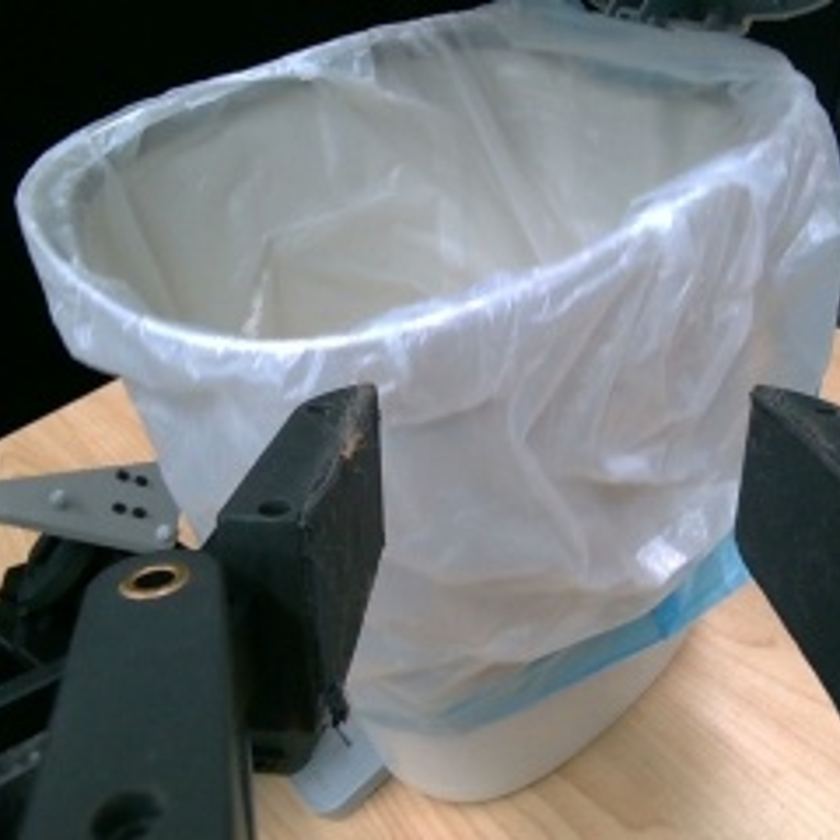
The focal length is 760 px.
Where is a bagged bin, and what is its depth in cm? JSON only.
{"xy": [491, 211], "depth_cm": 33.1}
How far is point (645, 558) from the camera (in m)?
0.210
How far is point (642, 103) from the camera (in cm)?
25.7
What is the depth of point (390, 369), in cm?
14.1
